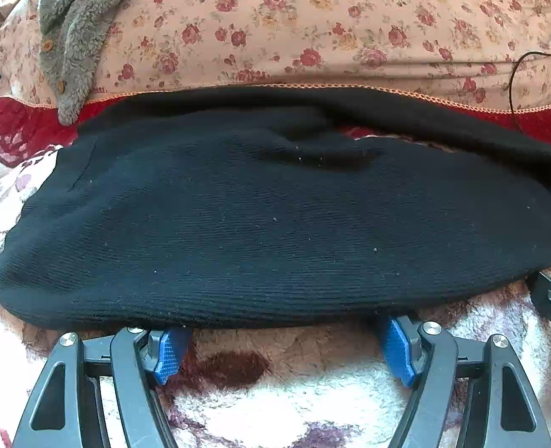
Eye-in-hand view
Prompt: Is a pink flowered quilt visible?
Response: yes

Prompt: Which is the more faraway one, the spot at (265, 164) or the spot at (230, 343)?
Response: The spot at (265, 164) is further away.

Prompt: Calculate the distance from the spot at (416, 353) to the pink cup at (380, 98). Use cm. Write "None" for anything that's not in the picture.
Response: None

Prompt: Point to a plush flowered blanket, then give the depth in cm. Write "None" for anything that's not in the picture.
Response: (286, 409), 8.0 cm

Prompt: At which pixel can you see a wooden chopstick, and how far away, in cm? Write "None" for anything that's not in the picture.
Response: None

